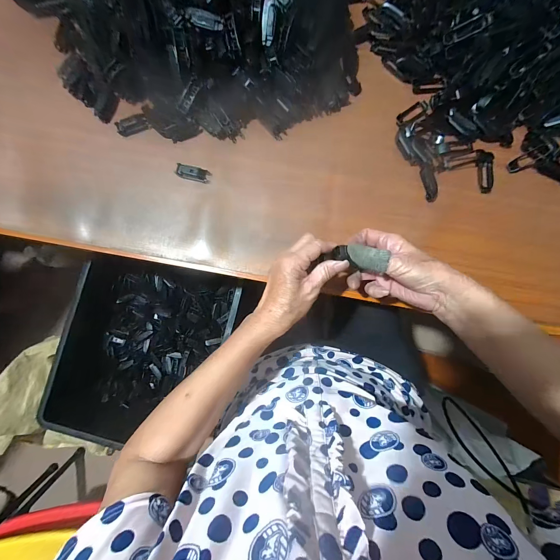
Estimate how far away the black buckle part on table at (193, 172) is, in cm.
40.4
